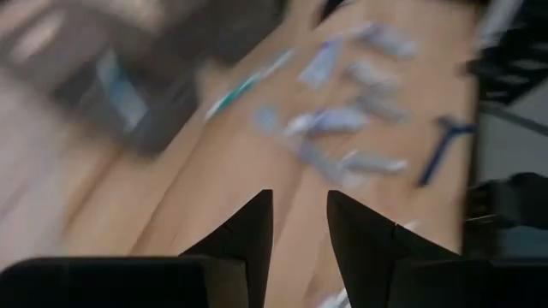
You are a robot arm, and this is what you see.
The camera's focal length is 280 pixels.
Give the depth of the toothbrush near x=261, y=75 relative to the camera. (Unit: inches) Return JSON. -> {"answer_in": 16.0}
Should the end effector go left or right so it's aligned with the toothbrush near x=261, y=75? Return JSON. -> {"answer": "left"}
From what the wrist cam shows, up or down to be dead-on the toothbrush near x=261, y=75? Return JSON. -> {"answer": "up"}
